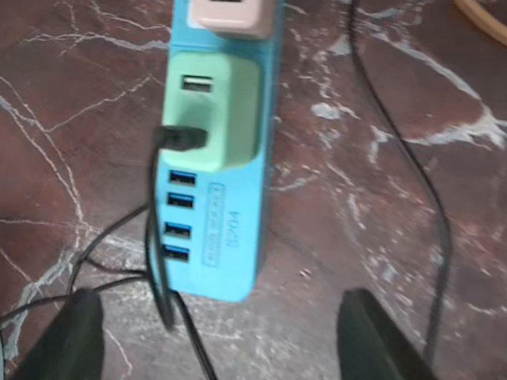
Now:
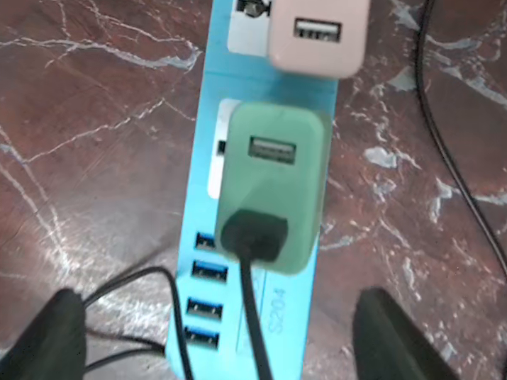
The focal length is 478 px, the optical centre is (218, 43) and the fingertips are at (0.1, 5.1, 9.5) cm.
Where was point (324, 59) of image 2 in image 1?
[233, 17]
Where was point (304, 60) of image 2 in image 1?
[219, 19]
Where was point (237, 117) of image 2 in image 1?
[175, 65]
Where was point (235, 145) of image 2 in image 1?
[173, 85]
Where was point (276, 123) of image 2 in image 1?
[200, 64]
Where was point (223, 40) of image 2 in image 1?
[184, 19]
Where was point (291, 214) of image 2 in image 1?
[210, 127]
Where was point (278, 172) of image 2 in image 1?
[199, 98]
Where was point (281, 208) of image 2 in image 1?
[202, 123]
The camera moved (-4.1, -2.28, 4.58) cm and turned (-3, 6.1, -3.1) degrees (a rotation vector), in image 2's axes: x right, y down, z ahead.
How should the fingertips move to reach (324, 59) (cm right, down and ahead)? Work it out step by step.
Match in image 1: (233, 17)
Lens distortion: small
Corrected for the turn = (233, 17) rotated by (3, -6.1, 3.1) degrees = (184, -9)
Shift in x = 184 - 324 = -140 px
Pixels from centre = 184 - 218 = -34 px
Depth = (focal length × move right - pixels from centre × move ahead) / shift = (478 × (-4.1) - (-34) × 4.58) / (-140) = (-1959.8 - (-155.72)) / (-140) = -1804.08 / (-140) = 12.9 cm
Right of the camera = (x - centre x) × depth / focal length = (324 - 218) × 12.9 / 478 = 2.9 cm
Down from the camera = (y - centre y) × depth / focal length = (59 - 43) × 12.9 / 478 = 0.4 cm
Offset = (right, down, depth) - fingertips = (2.9, 0.4, 12.9) - (0.1, 5.1, 9.5) = (2.8, -4.7, 3.4) cm
If I closed now, would that point be between the fingertips? no
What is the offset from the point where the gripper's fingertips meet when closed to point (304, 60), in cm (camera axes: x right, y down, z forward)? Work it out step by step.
Match in image 1: (219, 19)
Lens distortion: small
Corrected for the turn = (219, 19) rotated by (3, -6.1, 3.1) degrees = (170, -8)
Shift in x = 170 - 304 = -134 px
Pixels from centre = 170 - 218 = -48 px
Depth = (focal length × move right - pixels from centre × move ahead) / shift = (478 × (-4.1) - (-48) × 4.58) / (-134) = (-1959.8 - (-219.84)) / (-134) = -1739.96 / (-134) = 13.0 cm
Right of the camera = (x - centre x) × depth / focal length = (304 - 218) × 13.0 / 478 = 2.3 cm
Down from the camera = (y - centre y) × depth / focal length = (60 - 43) × 13.0 / 478 = 0.5 cm
Offset = (right, down, depth) - fingertips = (2.3, 0.5, 13.0) - (0.1, 5.1, 9.5) = (2.2, -4.6, 3.5) cm
If I closed now, would that point be between the fingertips? no
